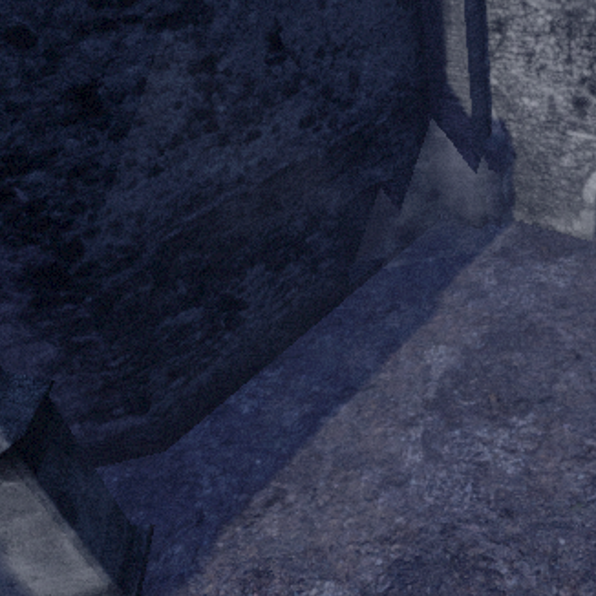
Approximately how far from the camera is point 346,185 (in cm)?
824

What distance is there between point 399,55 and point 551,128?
2504 mm

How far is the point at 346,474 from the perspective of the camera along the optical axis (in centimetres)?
633

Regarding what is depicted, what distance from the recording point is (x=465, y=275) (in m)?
8.72

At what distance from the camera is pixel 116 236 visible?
615 cm

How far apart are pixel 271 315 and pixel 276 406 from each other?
4.03ft

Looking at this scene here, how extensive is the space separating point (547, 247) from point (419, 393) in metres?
3.63

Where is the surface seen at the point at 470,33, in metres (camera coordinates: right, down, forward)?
(2.51, -3.80, 8.01)

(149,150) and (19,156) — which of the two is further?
(149,150)

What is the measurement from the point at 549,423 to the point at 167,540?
13.8 feet

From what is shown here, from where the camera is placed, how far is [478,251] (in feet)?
30.1

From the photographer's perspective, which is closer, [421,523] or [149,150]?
[421,523]

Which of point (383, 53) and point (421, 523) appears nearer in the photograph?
point (421, 523)

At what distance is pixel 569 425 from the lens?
6.02m

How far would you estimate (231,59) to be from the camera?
6.41 metres

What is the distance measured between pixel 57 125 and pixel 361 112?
4.03 metres

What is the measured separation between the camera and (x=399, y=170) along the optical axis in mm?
9020

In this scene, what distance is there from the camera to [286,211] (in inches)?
298

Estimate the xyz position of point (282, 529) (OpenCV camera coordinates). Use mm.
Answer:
(-104, 2308, 6010)

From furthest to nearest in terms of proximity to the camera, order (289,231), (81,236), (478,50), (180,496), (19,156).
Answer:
(478,50), (289,231), (180,496), (81,236), (19,156)

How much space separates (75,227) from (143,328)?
4.36 ft

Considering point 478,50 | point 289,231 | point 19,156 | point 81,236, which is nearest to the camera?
point 19,156

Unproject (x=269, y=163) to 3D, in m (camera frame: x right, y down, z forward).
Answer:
(-0.29, -1.63, 7.16)
